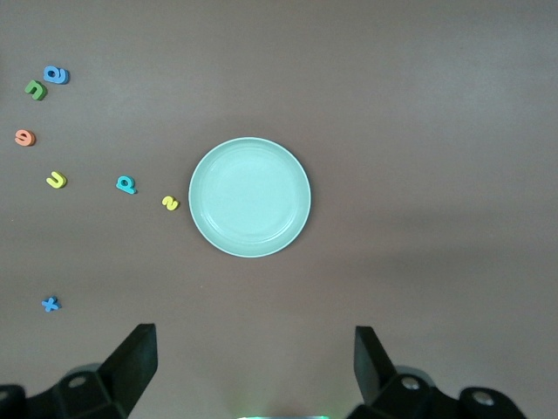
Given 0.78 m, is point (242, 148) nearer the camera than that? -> yes
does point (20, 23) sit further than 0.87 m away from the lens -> no
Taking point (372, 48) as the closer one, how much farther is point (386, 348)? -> approx. 0.109 m
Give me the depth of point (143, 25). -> approx. 0.517 m
